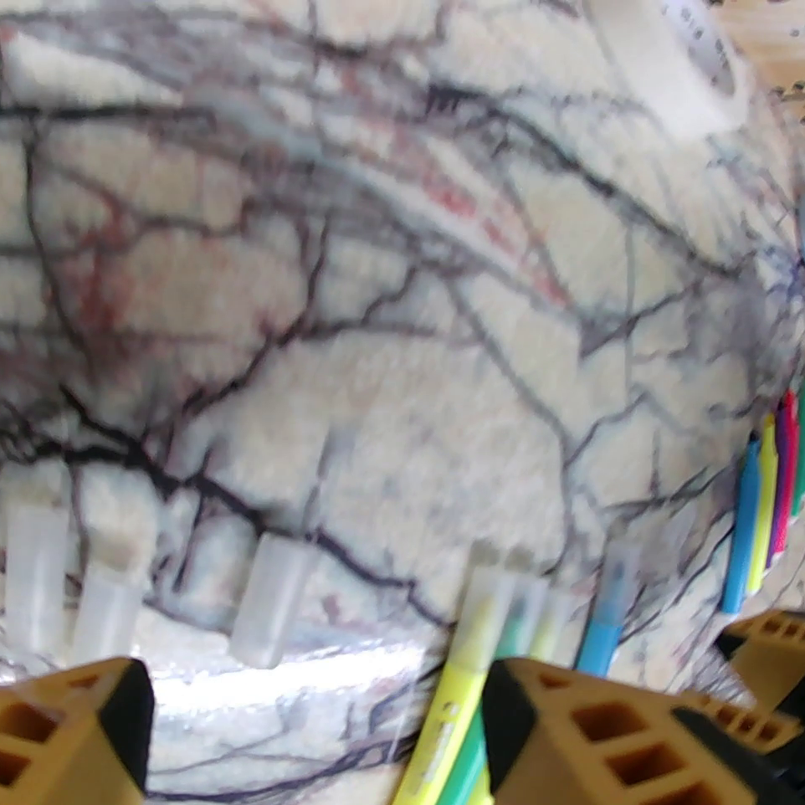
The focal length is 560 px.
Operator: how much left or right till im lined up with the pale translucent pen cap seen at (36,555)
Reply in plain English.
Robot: In the left-right direction, the pale translucent pen cap seen at (36,555) is displaced from the claw by 0.063 m left.
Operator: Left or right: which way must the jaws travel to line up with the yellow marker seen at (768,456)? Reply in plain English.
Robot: To line up with the yellow marker seen at (768,456), the gripper must shift right.
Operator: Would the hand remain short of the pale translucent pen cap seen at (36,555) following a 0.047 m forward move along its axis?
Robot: no
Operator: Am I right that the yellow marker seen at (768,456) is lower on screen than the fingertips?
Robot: No.
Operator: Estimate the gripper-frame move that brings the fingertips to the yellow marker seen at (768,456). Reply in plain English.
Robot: The hand-frame displacement from the fingertips to the yellow marker seen at (768,456) is 0.293 m right, 0.060 m down and 0.143 m forward.
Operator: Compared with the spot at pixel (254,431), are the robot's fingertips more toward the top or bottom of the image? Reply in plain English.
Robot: The robot's fingertips are nearer the bottom of the image than the spot at pixel (254,431).
